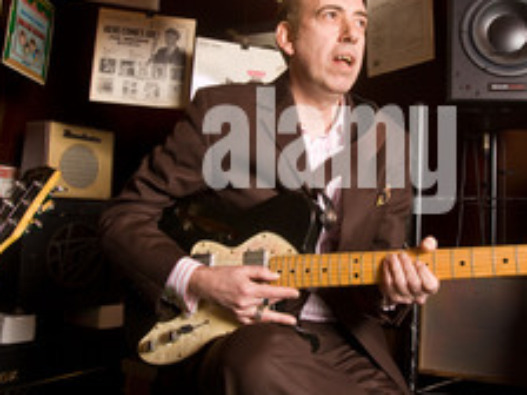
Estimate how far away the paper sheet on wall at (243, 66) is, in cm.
221.5
